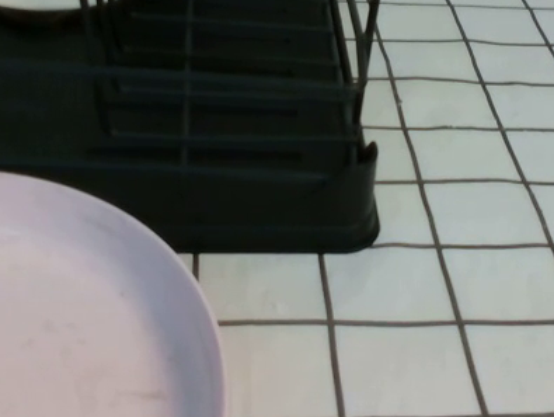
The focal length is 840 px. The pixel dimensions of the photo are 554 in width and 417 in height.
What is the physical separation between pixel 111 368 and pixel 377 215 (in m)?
0.127

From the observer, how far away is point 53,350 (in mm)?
286

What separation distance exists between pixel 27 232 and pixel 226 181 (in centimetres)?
7.2

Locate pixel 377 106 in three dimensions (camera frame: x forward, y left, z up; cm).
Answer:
(41.1, -4.9, 5.0)

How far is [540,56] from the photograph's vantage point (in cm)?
45.0

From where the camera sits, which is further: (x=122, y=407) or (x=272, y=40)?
(x=272, y=40)

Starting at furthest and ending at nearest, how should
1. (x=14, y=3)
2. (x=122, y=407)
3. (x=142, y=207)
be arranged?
(x=14, y=3), (x=142, y=207), (x=122, y=407)

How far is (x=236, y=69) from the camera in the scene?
39.8 centimetres

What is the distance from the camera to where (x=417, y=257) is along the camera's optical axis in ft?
1.112

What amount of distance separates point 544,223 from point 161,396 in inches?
7.13

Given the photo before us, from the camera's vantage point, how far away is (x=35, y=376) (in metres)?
0.279

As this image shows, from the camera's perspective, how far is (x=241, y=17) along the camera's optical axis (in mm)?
428

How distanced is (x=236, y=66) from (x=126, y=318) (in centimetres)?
15.3

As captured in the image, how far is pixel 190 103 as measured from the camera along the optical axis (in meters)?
0.372

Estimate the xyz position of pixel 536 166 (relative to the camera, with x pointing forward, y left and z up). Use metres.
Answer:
(0.385, -0.120, 0.019)

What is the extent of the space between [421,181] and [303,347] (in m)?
0.106

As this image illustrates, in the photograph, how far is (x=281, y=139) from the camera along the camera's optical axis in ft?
1.147

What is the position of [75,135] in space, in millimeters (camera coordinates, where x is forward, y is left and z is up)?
(350, 82, 30)

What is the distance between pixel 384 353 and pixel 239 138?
0.107m

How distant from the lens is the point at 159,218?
0.328m

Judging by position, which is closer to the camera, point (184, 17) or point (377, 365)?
point (377, 365)

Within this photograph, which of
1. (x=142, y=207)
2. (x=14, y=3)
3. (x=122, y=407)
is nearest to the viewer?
(x=122, y=407)

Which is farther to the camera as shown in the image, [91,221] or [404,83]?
[404,83]
